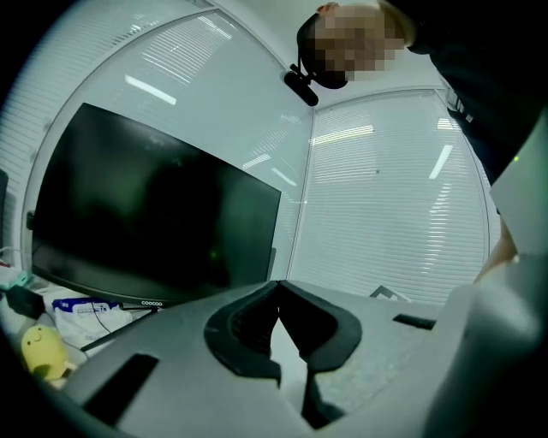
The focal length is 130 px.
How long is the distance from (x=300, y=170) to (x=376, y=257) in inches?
28.97

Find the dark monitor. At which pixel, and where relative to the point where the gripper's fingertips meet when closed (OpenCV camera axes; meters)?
[154,221], offset (-0.244, -0.045, 0.090)

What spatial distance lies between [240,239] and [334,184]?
73.8cm

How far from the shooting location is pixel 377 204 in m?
0.618

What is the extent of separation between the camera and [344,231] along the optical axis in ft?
2.327

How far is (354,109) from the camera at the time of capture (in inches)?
31.12

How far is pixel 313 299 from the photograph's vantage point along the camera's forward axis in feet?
0.234

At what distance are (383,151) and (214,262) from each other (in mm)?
1042

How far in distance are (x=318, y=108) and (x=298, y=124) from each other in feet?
1.590

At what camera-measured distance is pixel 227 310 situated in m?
0.059

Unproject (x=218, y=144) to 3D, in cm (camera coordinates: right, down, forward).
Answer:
(-22.4, -29.4, 45.2)

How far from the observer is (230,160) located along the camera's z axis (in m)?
0.500

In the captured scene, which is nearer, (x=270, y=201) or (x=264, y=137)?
(x=270, y=201)

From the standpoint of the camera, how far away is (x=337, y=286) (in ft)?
2.154

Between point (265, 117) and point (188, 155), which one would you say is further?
point (265, 117)

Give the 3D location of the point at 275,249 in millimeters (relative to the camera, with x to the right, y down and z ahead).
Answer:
(1, 170, 684)

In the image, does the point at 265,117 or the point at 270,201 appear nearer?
the point at 270,201

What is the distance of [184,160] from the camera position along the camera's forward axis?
0.236m
